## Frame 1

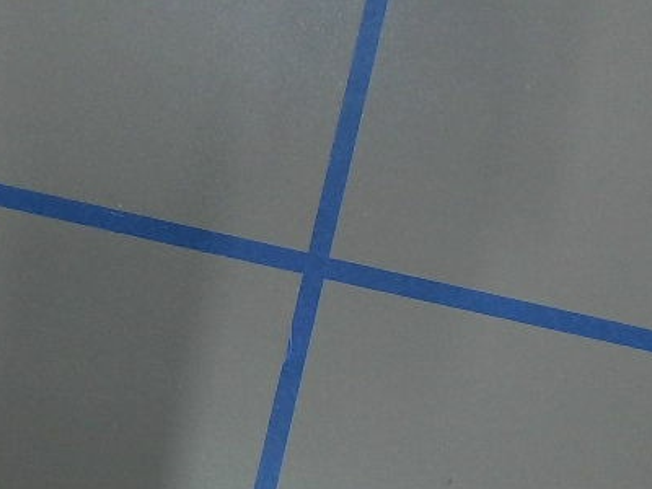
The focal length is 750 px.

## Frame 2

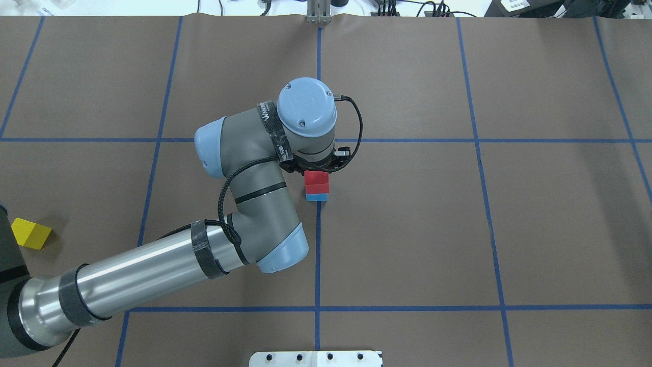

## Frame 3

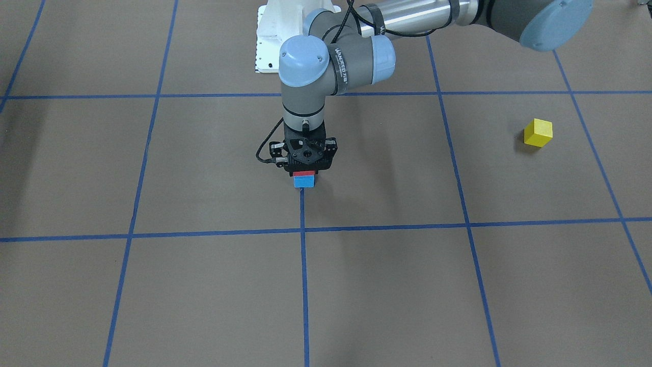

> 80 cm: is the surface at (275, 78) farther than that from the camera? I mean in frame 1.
No.
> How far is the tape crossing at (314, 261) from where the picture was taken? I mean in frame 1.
35.0 cm from the camera.
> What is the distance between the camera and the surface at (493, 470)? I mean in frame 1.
The depth is 35.2 cm.
